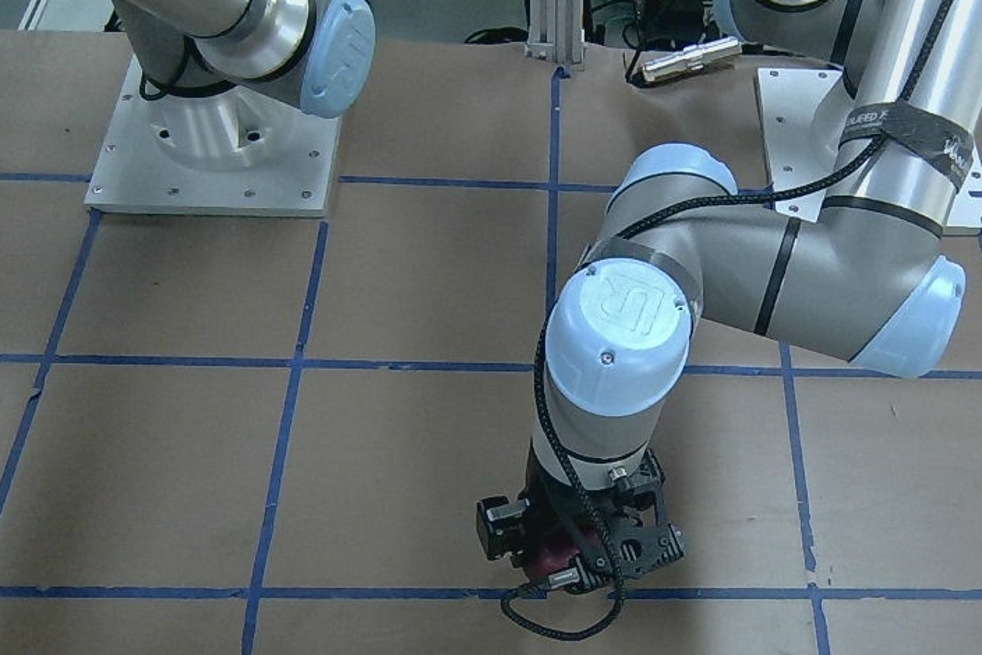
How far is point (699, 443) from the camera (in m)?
0.938
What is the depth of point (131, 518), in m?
0.869
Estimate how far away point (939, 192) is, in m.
0.567
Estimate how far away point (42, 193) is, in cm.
105.3
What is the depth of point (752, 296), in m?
0.574
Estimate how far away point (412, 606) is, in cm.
83.7
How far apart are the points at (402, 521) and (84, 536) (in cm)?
27.8
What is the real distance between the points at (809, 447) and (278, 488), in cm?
50.2
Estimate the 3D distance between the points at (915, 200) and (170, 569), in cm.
67.9
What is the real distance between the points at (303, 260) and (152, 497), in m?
0.300
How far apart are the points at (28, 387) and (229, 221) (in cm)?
26.2
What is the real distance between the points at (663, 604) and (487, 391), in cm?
27.3
